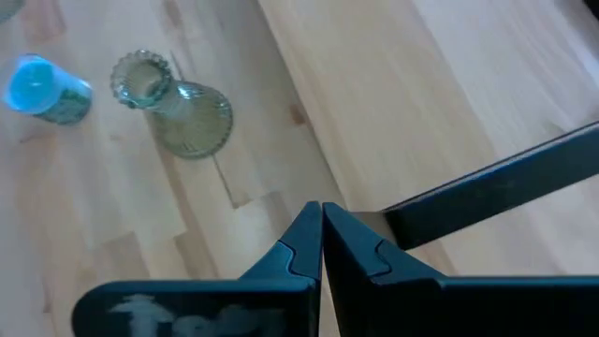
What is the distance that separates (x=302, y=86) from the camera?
0.229 meters

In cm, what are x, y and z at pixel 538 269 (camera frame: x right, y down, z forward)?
(18.7, 8.0, 23.3)

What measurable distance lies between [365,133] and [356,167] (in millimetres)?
25

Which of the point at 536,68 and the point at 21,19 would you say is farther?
the point at 21,19

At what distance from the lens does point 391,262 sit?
6.4cm

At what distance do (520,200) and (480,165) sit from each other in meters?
0.069

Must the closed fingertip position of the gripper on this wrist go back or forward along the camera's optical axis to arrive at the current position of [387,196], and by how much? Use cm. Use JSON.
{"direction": "forward", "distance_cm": 9.9}

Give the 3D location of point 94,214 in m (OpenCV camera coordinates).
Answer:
(-0.181, 0.044, 0.267)

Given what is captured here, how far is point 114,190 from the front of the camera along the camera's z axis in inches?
10.64

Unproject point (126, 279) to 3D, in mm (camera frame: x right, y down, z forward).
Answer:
(-145, 96, 255)

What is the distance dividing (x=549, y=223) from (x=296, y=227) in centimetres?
25.6

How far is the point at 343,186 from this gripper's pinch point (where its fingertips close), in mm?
109

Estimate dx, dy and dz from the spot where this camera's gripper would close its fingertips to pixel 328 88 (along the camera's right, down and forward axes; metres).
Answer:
(0.012, -0.076, 0.115)

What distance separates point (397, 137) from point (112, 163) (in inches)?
9.71

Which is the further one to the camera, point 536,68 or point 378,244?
point 536,68

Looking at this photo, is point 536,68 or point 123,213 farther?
point 123,213

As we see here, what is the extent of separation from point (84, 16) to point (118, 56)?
6.2cm

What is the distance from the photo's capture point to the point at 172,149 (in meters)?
0.273

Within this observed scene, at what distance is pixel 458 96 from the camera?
21.6cm

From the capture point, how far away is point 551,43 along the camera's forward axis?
0.719 ft

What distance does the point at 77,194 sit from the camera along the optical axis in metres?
0.272

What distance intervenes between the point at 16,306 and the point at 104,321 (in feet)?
1.079

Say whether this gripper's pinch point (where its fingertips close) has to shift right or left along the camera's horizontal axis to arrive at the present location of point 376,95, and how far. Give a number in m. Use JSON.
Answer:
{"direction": "right", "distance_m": 0.047}

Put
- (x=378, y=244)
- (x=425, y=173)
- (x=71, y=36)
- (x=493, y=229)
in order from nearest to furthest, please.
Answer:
(x=378, y=244), (x=425, y=173), (x=493, y=229), (x=71, y=36)

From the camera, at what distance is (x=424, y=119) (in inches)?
8.47

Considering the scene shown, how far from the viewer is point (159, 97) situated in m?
0.196

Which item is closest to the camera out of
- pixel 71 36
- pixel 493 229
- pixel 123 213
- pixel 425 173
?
pixel 425 173
